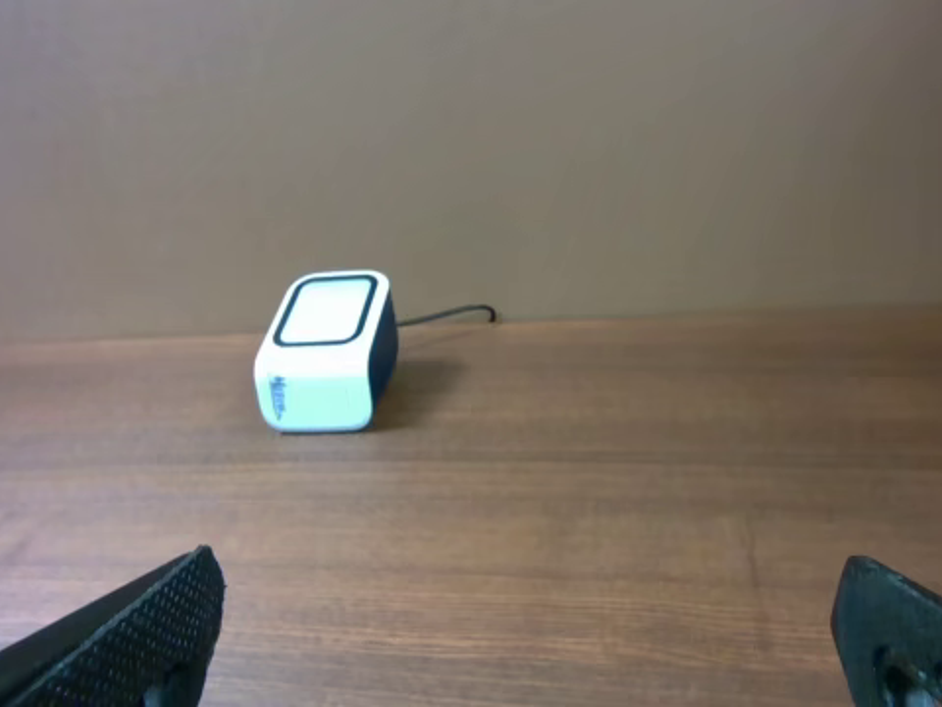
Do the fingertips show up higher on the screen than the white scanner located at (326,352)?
no
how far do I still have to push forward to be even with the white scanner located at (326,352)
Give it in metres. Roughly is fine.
0.36
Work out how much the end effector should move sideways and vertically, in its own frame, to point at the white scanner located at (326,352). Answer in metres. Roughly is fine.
left by 0.15; down by 0.13
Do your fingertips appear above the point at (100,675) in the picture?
yes
